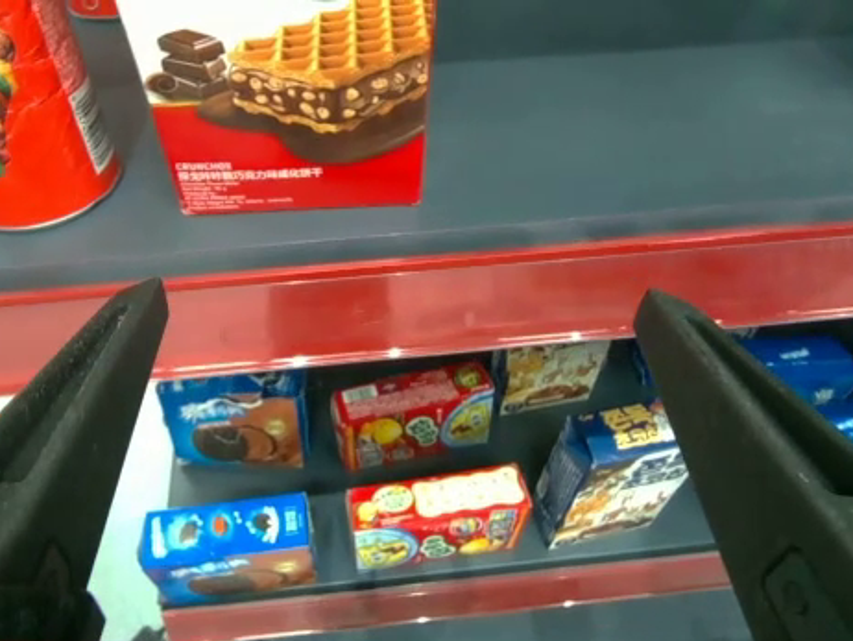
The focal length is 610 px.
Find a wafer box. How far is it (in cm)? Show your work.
Location: (285, 80)
Edge pixels: (150, 107), (425, 107)
Span in the image = 425 - 150 = 275 px
True span ≈ 9.7 cm
Depth = focal length × true span / span in the image = 610 × 9.7 / 275 = 21.5 cm
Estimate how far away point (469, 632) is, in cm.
56.8
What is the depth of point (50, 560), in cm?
8.1
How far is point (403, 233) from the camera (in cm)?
23.4
